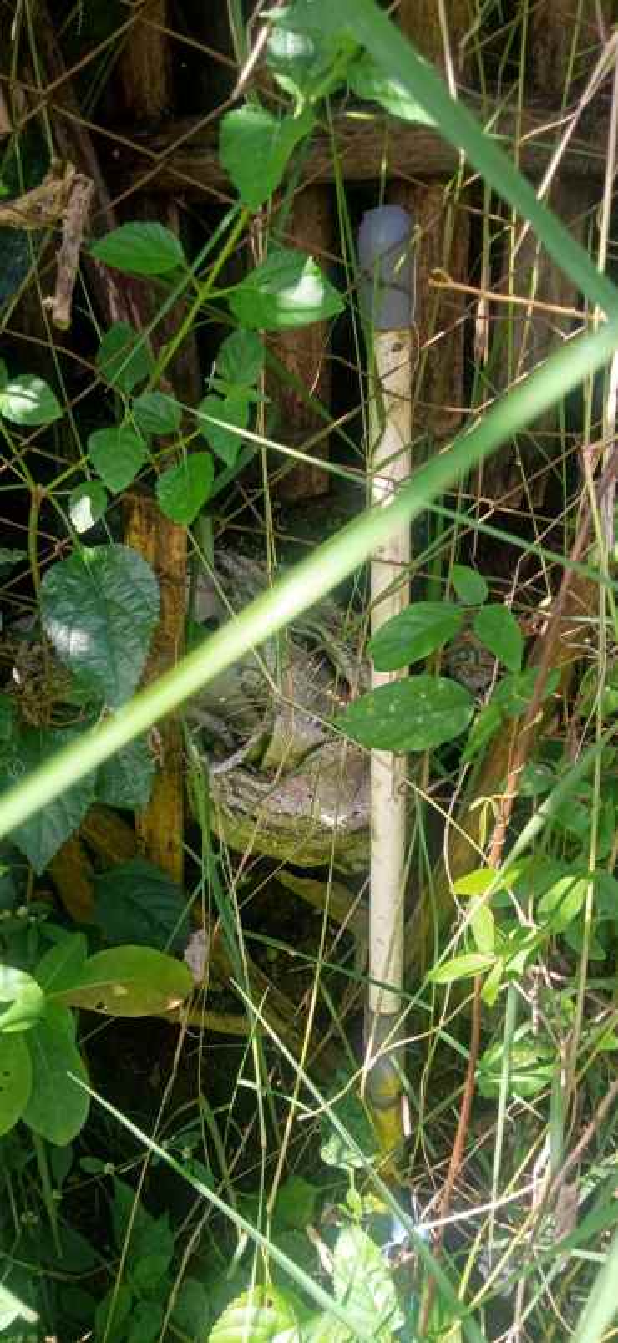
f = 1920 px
Check which is bigger: the broad green leaf at pixel (102, 617) or the dark tip of pole at pixel (386, 268). The broad green leaf
How wide is the broad green leaf at pixel (102, 617) from the gripper's point of view (meters)? Around 0.10m
How much is the width of the weathered wooden plank at pixel (359, 151) (meters)? Around 0.07m
